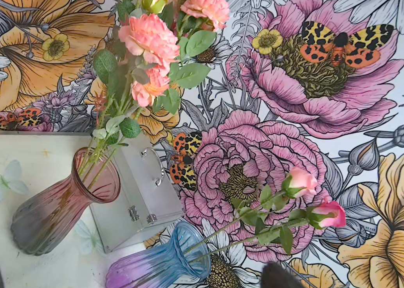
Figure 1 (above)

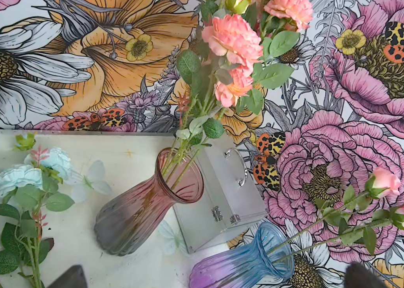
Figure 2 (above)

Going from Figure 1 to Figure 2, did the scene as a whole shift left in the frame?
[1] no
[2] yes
[1] no
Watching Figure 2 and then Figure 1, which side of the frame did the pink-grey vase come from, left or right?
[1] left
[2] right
[2] right
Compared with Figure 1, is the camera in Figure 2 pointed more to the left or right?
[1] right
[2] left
[2] left
